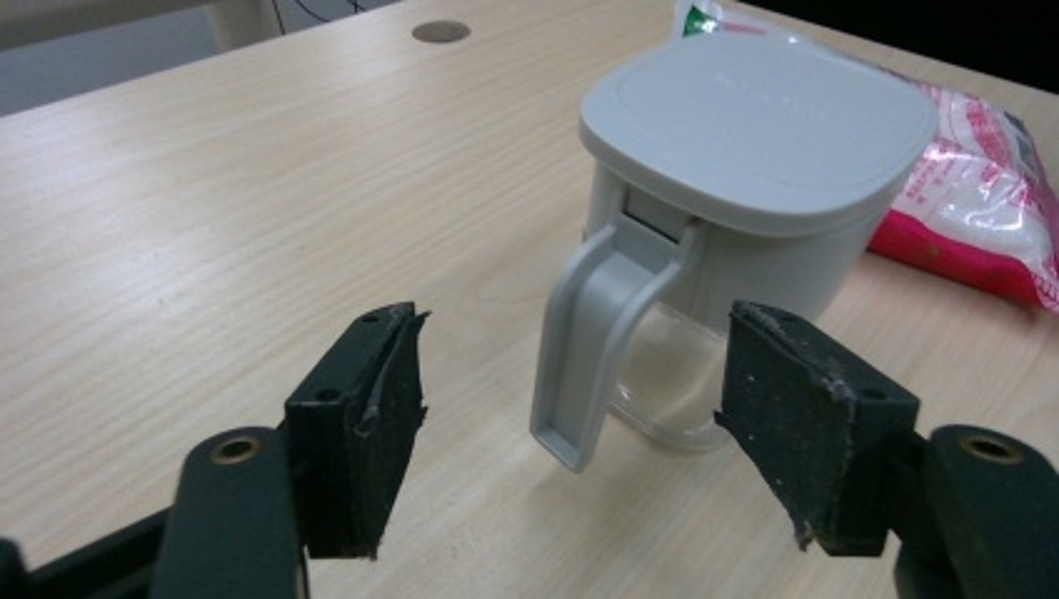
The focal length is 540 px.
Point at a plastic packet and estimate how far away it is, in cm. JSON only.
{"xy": [967, 228], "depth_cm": 23.3}
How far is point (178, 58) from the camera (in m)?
1.88
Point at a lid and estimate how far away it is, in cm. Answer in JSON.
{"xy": [763, 131], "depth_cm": 12.7}
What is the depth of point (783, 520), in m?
0.18
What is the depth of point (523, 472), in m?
0.19
